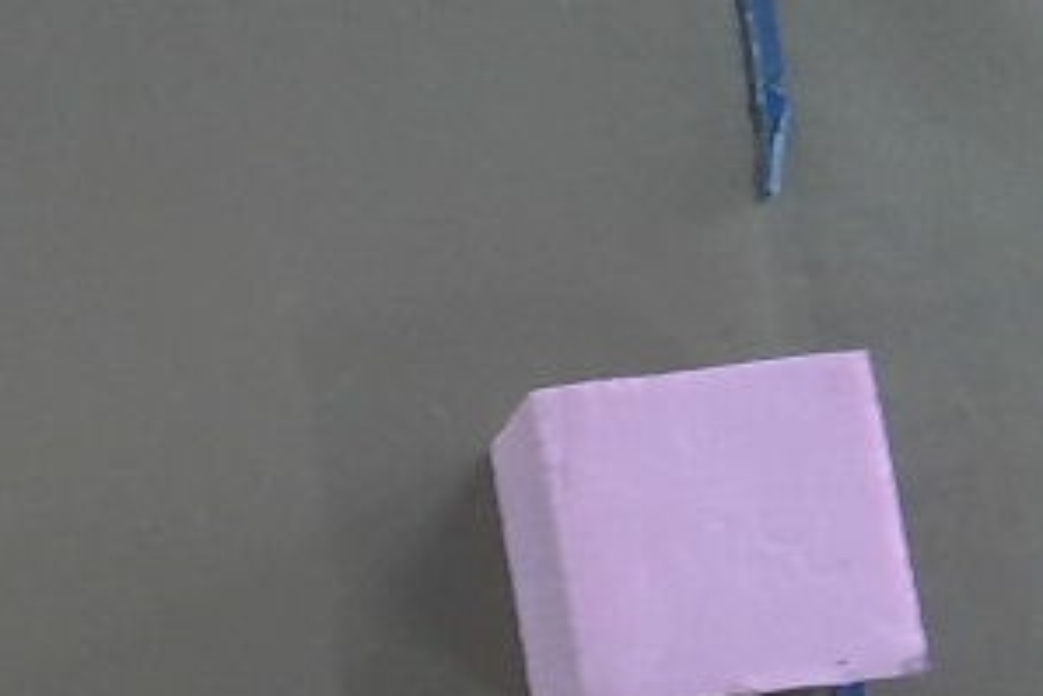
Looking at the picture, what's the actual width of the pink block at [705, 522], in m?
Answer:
0.075 m
